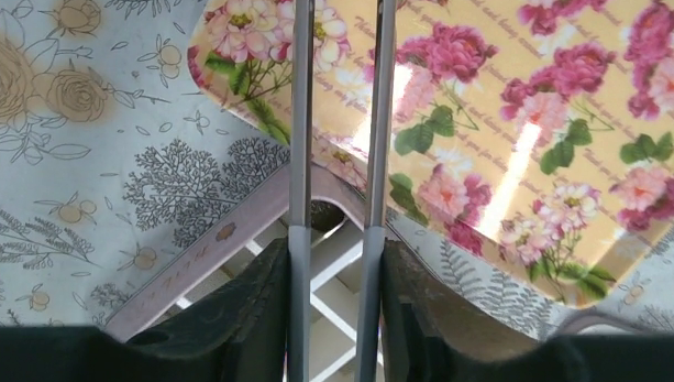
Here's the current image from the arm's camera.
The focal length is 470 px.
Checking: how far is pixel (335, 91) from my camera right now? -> 25.1cm.
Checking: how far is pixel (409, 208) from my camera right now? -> 26.8cm.
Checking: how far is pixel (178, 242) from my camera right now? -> 27.8cm.
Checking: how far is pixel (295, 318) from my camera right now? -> 12.4cm.
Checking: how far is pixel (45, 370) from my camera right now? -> 3.3cm.
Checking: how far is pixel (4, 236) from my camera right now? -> 26.5cm.
